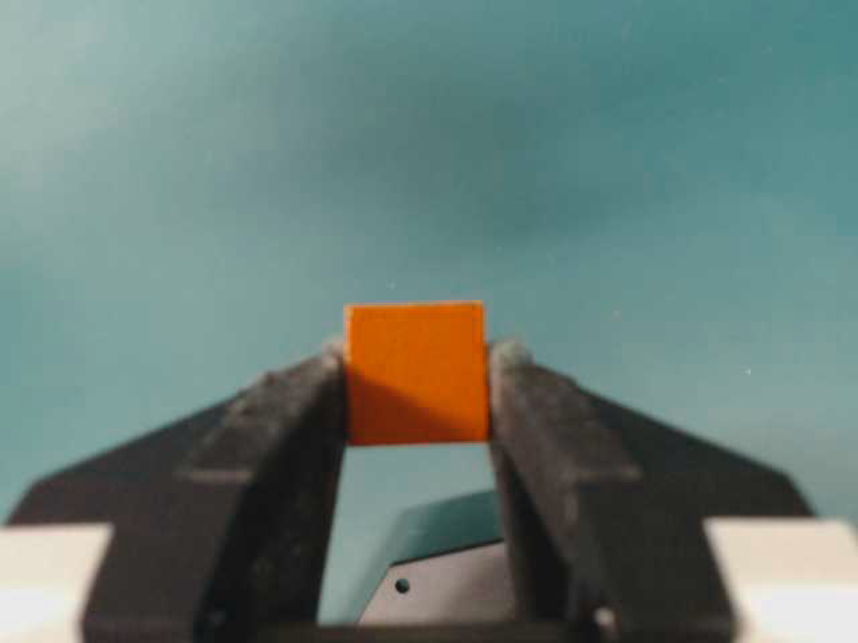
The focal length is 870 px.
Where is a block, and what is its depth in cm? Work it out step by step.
Pixel: (417, 374)
Endpoints: (414, 305), (419, 444)
Span in pixels = sqrt((419 - 414)^2 + (444 - 305)^2) = 139 px
Physical span ≈ 2.3 cm
Distance = focal length * physical span / span in pixels = 870 * 2.3 / 139 = 14.4 cm
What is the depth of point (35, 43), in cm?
34.2
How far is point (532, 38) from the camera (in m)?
0.313
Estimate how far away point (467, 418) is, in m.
0.145
